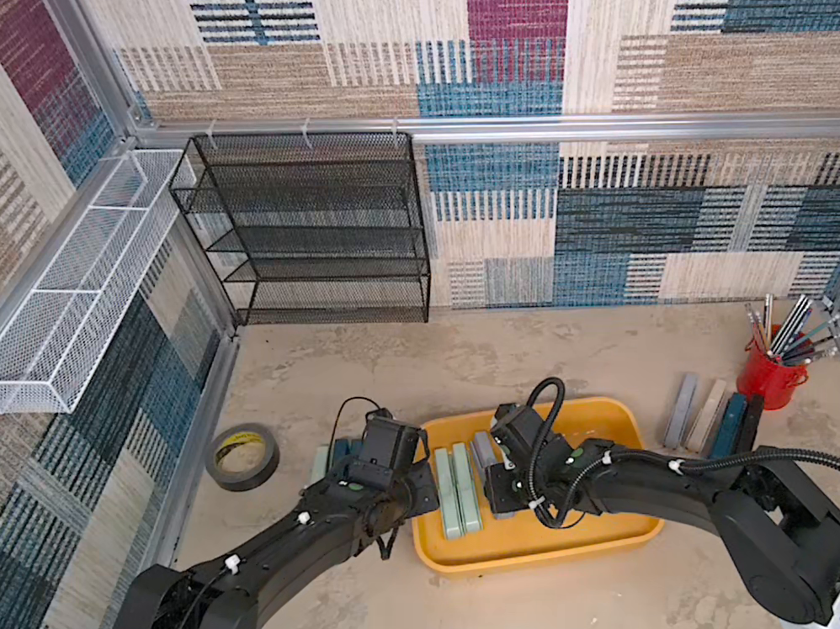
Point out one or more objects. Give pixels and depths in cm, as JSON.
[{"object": "black yellow tape roll", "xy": [241, 459], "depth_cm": 103.1}, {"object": "white wire mesh basket", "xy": [48, 352], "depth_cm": 72.1}, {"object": "black wire mesh shelf", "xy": [292, 227], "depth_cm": 111.0}]
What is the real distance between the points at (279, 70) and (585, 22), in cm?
42.9
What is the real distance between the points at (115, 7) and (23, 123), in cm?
20.4
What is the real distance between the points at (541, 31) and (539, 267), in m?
0.425
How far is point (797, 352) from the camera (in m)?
1.043
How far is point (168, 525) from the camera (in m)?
1.012
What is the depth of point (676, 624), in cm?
86.4
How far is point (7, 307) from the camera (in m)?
0.704
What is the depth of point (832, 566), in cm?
53.6
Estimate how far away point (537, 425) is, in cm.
76.6
